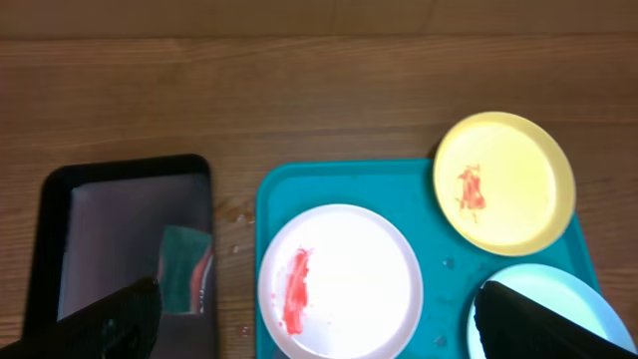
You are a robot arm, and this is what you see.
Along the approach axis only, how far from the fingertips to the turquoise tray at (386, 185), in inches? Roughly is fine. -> Looks like 12 inches.
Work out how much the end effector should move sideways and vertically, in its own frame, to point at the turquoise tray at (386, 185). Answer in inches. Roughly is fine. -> The gripper should go 3 inches right and 5 inches down.
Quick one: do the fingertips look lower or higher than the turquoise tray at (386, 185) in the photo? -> The fingertips are lower in the photo.
